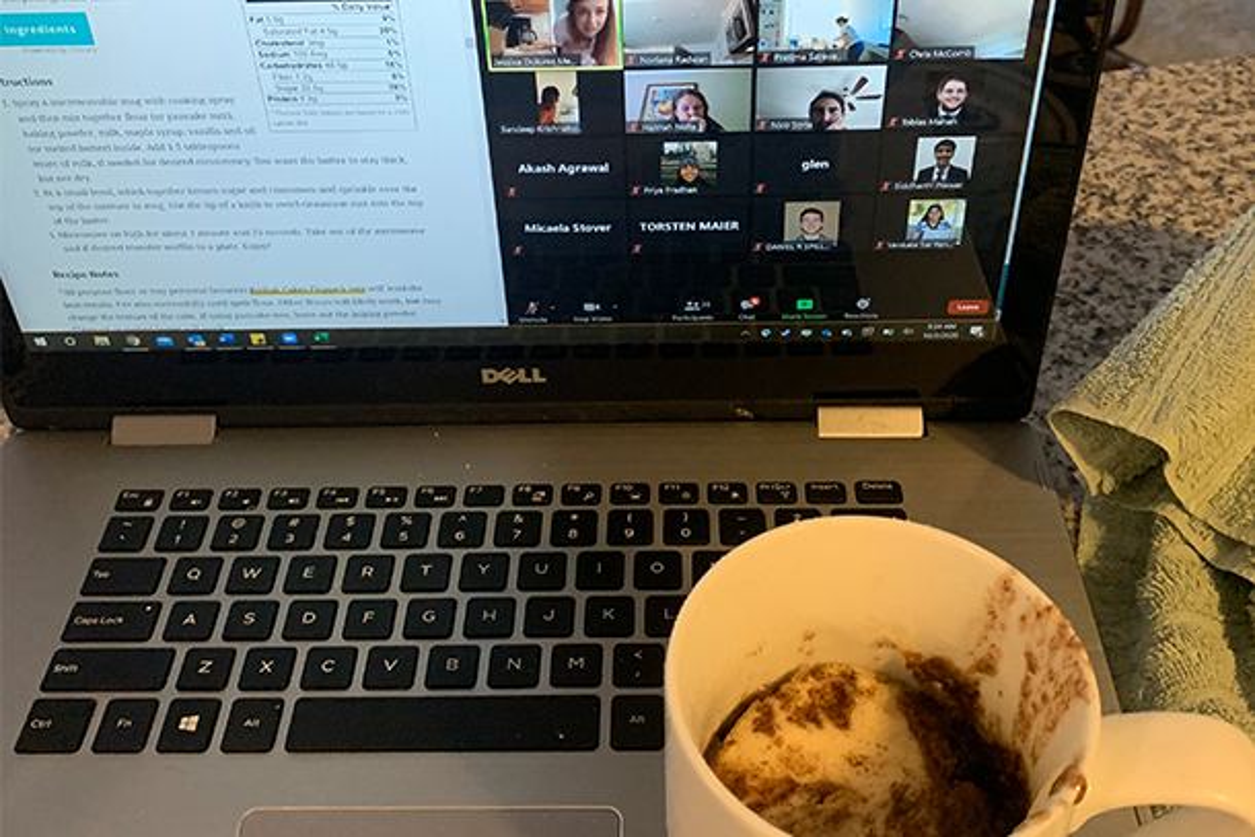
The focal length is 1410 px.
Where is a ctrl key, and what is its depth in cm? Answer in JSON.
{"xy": [56, 726], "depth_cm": 42.7}
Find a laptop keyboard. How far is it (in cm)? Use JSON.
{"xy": [400, 611], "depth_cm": 44.8}
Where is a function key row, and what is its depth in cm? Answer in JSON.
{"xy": [515, 498], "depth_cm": 48.4}
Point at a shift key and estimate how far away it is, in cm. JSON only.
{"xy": [110, 669], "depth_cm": 43.9}
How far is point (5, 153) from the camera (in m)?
0.461
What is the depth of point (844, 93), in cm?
44.0
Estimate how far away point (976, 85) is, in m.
0.438
